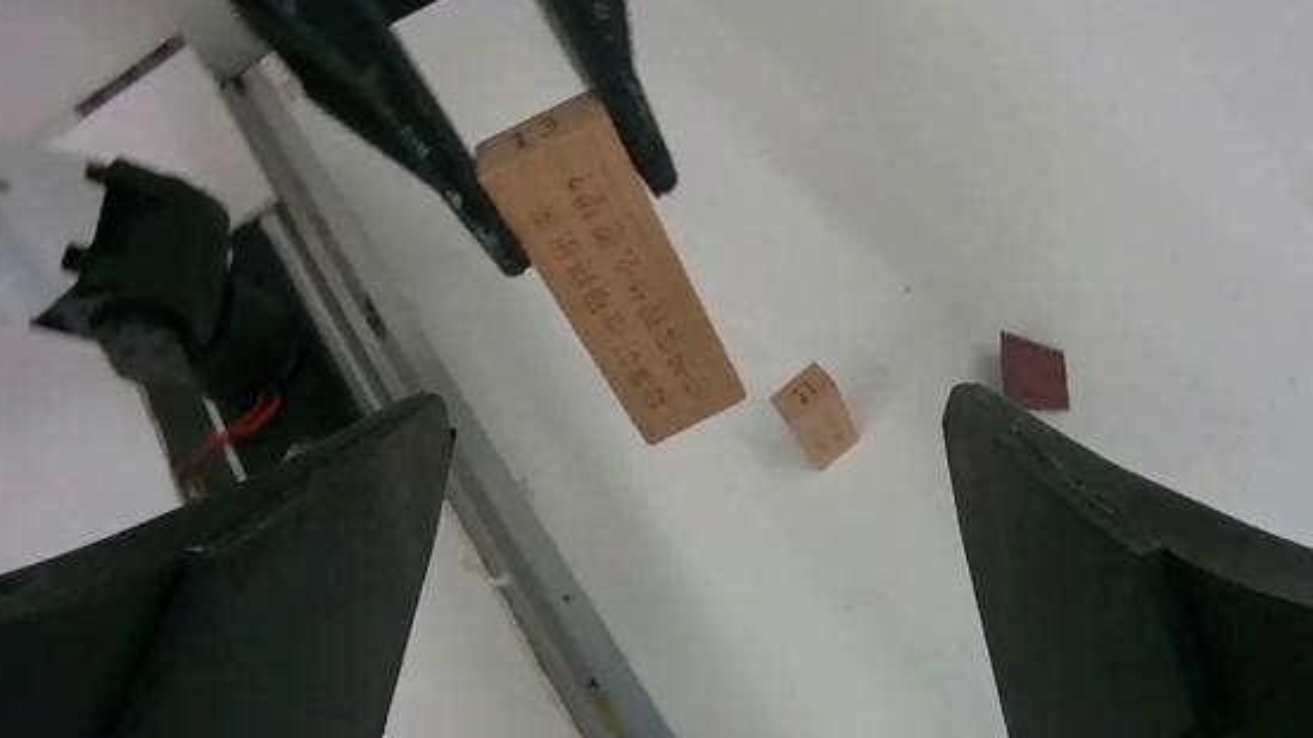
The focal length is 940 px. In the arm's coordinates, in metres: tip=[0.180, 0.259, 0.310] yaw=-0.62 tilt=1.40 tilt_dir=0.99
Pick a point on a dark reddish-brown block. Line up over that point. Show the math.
Dark reddish-brown block: pixel (1036, 371)
Where the gripper would land: (880, 669)
Offset right in the image ≈ 0.082 m
Offset up in the image ≈ 0.119 m
Image right, in the arm's axes = (cos(yaw), sin(yaw)) = (cos(-0.62), sin(-0.62)) = (0.814, -0.581)
Image up, in the arm's axes = (-sin(yaw), cos(yaw)) = (0.581, 0.814)
Move = offset right × image right + offset up × image up = 0.082 × (0.814, -0.581) + 0.119 × (0.581, 0.814) = (0.136, 0.049) m
Goal = tip + move = (0.180, 0.259) + (0.136, 0.049) = (0.316, 0.308) m
Distance to move = √(0.136² + 0.049²) = 0.145 m
Lined up to begin with (within 0.02 m)? 0.145 ≥ 0.02, so no
